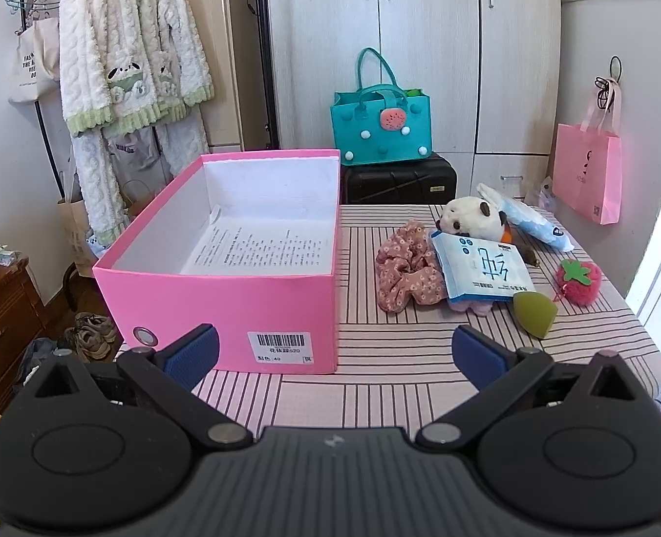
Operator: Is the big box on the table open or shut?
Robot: Open at the top
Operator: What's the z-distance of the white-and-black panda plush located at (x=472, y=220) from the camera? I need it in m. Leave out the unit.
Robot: 0.398
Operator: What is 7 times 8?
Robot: 56
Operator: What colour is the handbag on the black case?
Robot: The handbag is teal.
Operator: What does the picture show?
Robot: A robot gripper faces a striped table holding a box, a panda plush, a scrunchie and soft packets, with bags and clothes around the room.
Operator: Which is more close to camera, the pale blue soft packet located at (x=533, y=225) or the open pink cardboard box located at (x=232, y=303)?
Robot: open pink cardboard box
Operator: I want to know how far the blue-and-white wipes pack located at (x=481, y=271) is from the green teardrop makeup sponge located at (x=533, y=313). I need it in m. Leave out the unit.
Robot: 0.070
